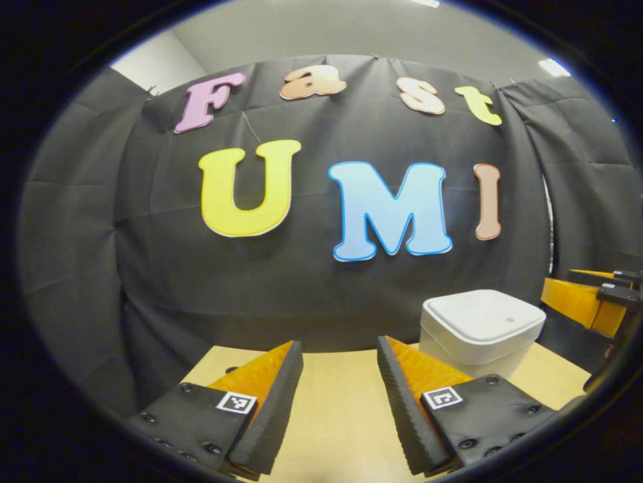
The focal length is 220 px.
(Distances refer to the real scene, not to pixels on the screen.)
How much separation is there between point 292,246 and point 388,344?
526mm

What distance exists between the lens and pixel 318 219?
625 mm

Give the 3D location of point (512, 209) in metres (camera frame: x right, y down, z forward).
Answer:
(0.741, -0.152, 0.582)

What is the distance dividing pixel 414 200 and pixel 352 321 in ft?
1.540

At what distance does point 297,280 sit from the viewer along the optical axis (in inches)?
24.76

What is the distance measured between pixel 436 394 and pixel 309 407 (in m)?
0.520

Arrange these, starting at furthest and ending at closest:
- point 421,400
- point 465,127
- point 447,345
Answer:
point 465,127, point 447,345, point 421,400

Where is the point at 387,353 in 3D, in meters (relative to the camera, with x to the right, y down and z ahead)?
(0.040, 0.078, 0.111)

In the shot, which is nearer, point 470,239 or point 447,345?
point 447,345

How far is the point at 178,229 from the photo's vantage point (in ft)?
2.100

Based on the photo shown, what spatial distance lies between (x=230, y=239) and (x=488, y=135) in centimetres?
105.5

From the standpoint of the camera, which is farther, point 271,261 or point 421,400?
point 271,261

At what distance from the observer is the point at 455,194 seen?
1.955ft

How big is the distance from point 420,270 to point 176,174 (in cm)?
94.6

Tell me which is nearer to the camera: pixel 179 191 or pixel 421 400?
pixel 421 400

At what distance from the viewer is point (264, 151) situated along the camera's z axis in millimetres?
626

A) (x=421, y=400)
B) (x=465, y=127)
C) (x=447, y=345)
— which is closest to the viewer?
(x=421, y=400)

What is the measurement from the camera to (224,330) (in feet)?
2.110

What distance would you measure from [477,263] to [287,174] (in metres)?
0.717

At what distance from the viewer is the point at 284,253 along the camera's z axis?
0.629 m

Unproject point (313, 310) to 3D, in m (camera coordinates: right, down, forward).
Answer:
(-0.028, 0.240, 0.629)

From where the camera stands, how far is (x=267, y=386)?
0.263ft

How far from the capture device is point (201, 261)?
25.12 inches
